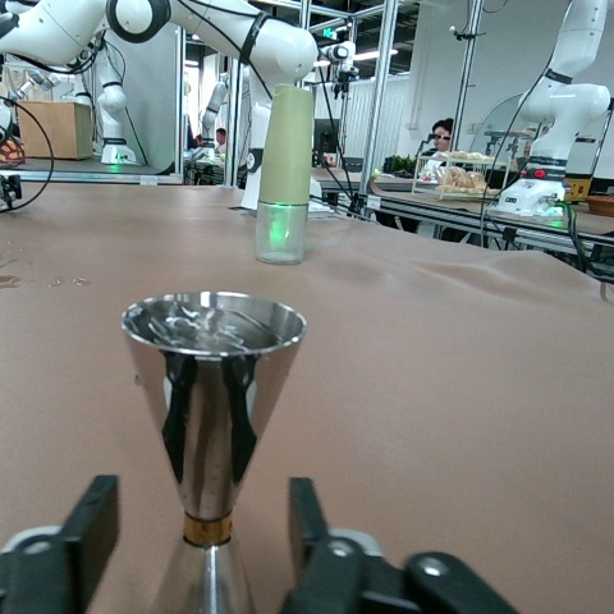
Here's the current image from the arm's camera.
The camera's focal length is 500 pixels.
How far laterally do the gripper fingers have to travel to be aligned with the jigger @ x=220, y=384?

right 7 mm

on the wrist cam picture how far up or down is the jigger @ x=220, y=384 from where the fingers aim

up 52 mm

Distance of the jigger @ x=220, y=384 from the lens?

107 mm

